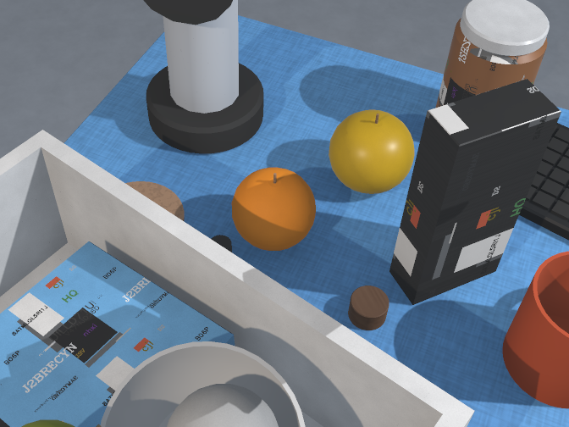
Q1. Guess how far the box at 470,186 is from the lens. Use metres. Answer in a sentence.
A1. It's about 0.552 meters away.

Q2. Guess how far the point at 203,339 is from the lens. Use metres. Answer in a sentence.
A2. It's about 0.534 meters away.

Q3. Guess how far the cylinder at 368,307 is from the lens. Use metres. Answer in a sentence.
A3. It's about 0.623 meters away.

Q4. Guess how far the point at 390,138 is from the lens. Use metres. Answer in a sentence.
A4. It's about 0.682 meters away.

